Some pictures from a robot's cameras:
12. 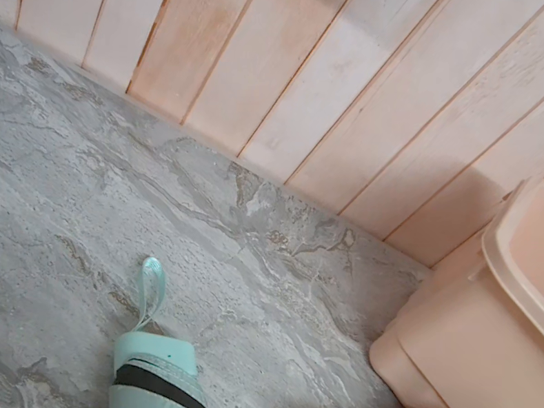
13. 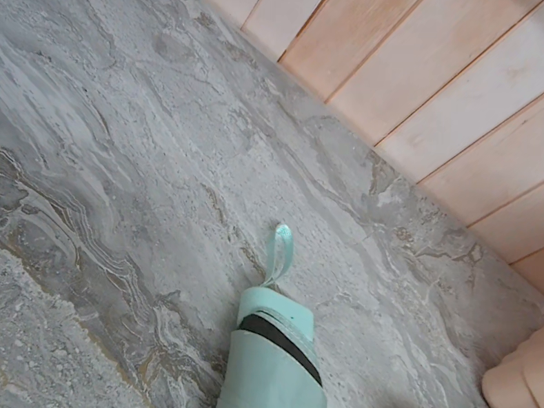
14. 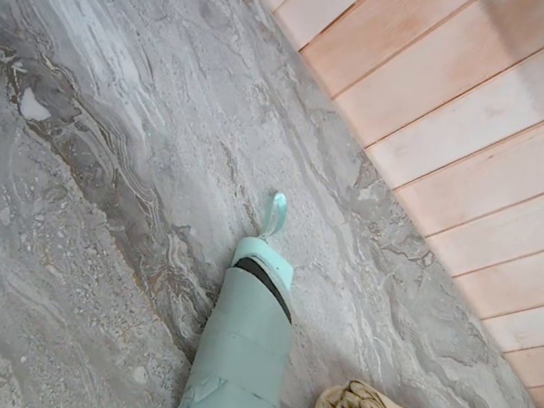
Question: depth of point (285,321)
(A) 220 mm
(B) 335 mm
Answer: B

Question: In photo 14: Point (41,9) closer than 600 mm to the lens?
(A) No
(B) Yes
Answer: B

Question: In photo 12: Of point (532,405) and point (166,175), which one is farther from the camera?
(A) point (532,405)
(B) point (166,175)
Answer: B

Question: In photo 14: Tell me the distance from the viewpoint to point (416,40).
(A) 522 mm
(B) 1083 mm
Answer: A

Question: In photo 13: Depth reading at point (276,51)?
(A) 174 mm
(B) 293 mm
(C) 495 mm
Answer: C

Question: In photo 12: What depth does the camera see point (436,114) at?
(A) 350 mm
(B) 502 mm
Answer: B

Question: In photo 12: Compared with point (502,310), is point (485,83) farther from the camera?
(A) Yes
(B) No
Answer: A

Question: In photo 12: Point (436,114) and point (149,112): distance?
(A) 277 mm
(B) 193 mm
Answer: A

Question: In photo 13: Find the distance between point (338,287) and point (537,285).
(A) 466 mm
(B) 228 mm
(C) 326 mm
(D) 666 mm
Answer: C

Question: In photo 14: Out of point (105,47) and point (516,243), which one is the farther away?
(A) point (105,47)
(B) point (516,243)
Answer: B

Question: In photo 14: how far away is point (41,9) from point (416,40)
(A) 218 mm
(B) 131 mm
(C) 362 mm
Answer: C

